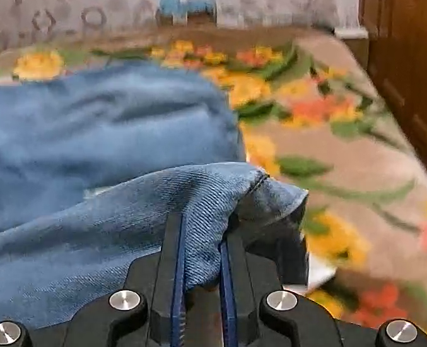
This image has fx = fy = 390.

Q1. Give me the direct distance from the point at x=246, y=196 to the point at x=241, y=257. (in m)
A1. 0.024 m

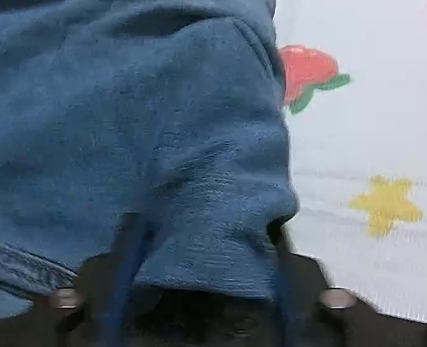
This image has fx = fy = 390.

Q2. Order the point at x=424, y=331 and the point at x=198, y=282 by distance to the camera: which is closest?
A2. the point at x=424, y=331

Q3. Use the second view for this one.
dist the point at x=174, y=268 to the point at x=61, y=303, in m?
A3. 0.033 m

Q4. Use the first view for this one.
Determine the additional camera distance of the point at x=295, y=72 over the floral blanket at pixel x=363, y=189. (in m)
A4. 0.474 m

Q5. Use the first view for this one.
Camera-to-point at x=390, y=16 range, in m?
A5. 1.639 m

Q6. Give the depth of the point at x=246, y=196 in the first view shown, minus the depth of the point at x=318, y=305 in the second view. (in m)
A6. 0.037 m

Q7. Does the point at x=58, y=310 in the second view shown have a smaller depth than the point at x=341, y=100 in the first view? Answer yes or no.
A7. yes

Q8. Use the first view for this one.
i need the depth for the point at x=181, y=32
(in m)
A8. 1.551 m

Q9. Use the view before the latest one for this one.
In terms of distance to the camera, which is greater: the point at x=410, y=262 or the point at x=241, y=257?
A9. the point at x=410, y=262

